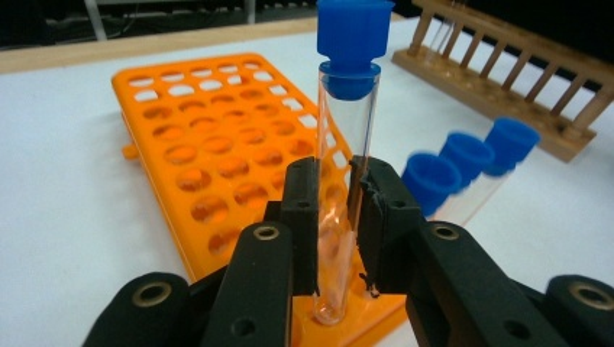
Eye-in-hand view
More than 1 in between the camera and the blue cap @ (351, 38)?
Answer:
yep
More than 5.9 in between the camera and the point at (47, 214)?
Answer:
yep
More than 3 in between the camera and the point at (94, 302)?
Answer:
yep
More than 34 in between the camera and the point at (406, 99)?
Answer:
nope
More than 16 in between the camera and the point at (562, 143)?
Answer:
nope
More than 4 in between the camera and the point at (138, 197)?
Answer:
yep
